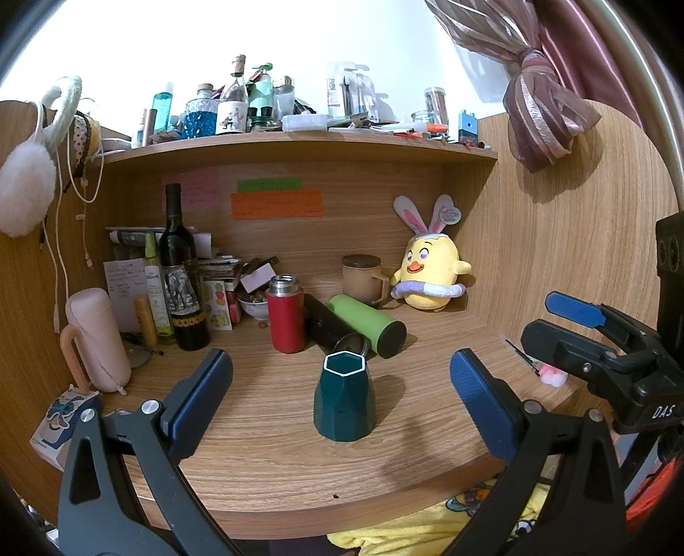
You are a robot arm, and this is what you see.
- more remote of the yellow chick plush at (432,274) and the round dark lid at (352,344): The yellow chick plush
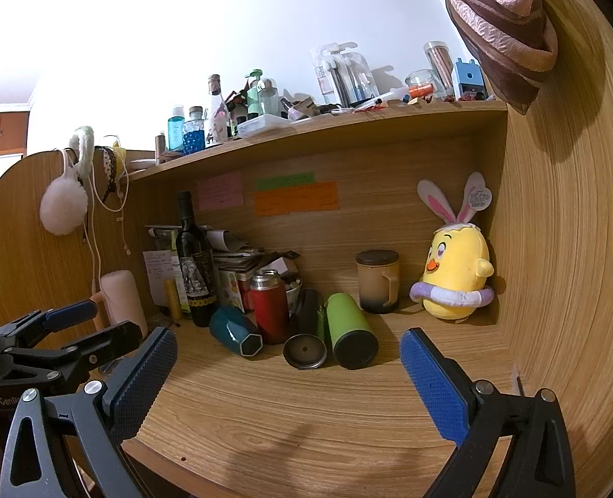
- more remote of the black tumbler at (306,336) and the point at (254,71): The point at (254,71)
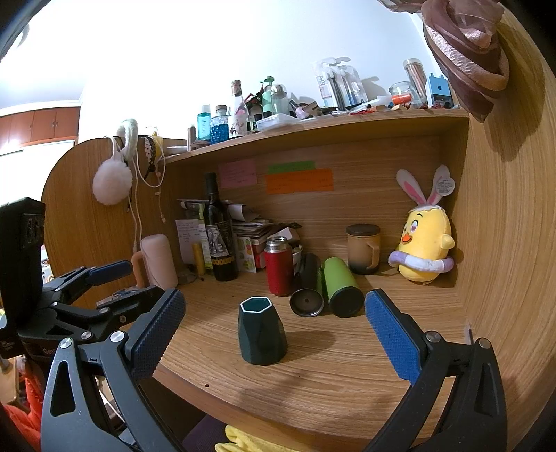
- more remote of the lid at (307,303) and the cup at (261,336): The lid
